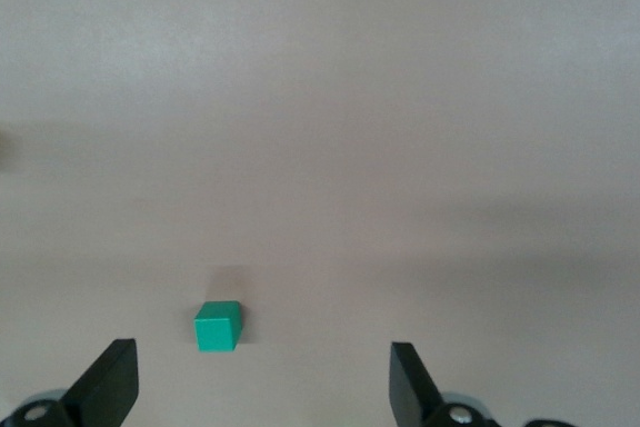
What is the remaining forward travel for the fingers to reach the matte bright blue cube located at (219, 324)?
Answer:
Estimated 15.0in.
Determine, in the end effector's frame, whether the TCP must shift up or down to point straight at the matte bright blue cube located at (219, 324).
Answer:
It's down in the gripper's frame.
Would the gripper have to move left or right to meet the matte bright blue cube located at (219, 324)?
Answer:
Left, that's it.
